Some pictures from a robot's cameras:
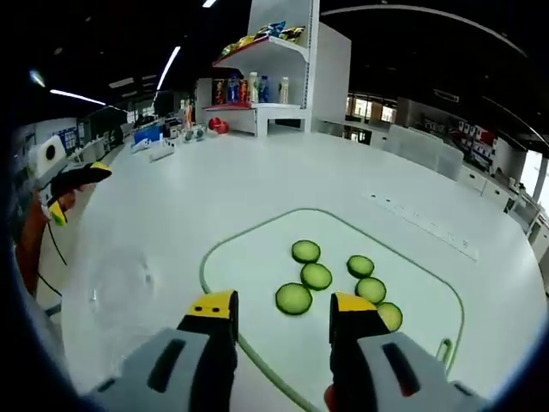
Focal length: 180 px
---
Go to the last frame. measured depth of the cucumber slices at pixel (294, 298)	15 cm
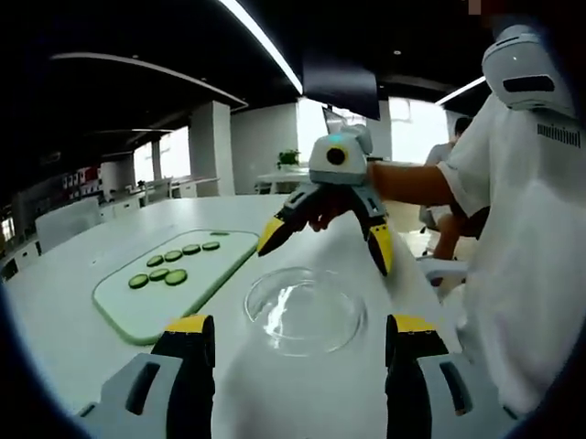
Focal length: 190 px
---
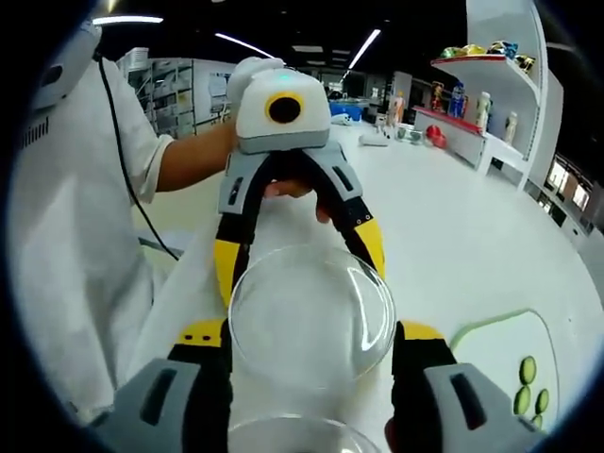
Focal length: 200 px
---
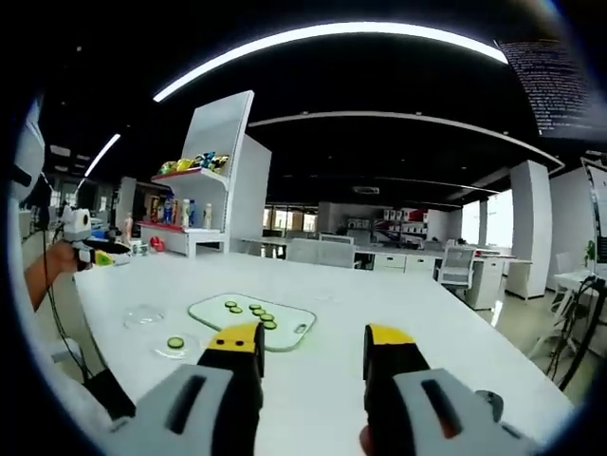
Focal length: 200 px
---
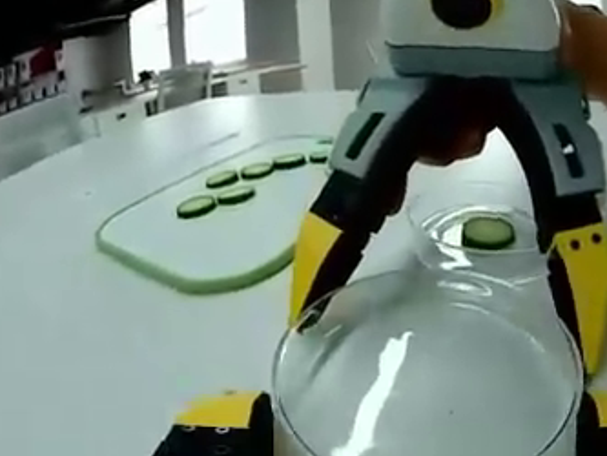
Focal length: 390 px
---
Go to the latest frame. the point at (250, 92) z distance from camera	322 cm
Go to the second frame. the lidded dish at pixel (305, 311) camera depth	17 cm
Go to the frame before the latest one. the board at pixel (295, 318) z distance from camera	44 cm
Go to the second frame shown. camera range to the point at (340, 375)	10 cm
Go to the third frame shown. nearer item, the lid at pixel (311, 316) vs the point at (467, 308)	The lid at pixel (311, 316)
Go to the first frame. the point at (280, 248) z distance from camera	21 cm
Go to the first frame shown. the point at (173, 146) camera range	58 cm
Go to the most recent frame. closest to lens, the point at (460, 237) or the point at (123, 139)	The point at (460, 237)
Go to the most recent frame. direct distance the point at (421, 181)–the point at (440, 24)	19 cm
